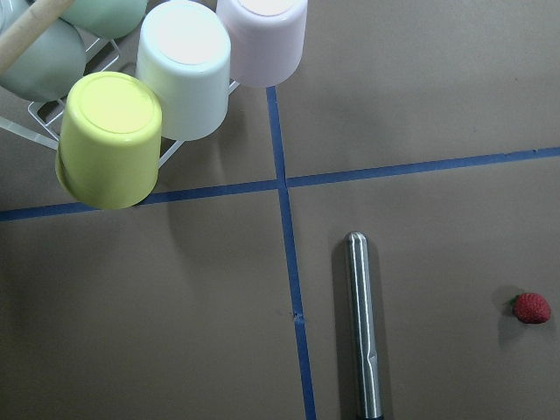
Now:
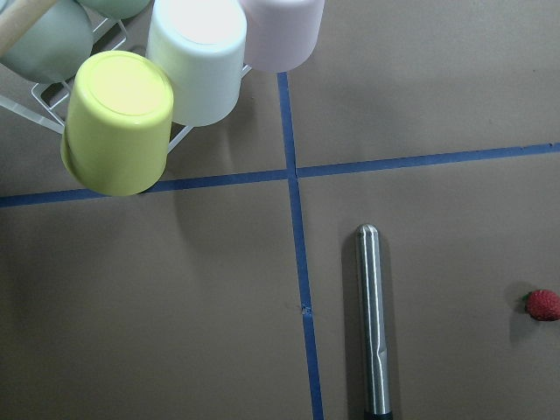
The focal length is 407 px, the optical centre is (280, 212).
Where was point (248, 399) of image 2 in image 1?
[243, 405]
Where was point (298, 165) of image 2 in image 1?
[288, 175]
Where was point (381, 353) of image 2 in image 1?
[371, 358]
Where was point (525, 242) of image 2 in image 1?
[511, 247]
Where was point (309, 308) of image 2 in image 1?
[300, 315]
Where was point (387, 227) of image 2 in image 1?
[375, 234]
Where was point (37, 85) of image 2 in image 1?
[32, 103]
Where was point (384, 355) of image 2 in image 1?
[374, 360]
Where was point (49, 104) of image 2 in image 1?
[45, 120]
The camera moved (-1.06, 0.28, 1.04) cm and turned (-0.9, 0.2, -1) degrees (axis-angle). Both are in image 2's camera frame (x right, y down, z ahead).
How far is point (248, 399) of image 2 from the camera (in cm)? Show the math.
Match in image 1: (243, 405)
Lens distortion: small
Without the rotation = (243, 405) rotated by (0.9, -0.2, 1) degrees = (239, 397)
Parallax in x = 239 - 248 = -9 px, too small to triangulate
Estimated depth ≈ 38.6 cm
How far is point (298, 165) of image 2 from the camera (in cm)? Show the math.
Match in image 1: (288, 175)
Lens distortion: small
Without the rotation = (288, 175) rotated by (0.9, -0.2, 1) degrees = (287, 169)
Parallax in x = 287 - 298 = -11 px
Pixels from centre = 287 - 280 = 7 px
Depth = (focal length * move right - pixels from centre * move ahead) / parallax = (407 * (-1.06) - 7 * 1.04) / (-11) = (-431.42 - 7.28) / (-11) = -438.7 / (-11) = 39.9 cm
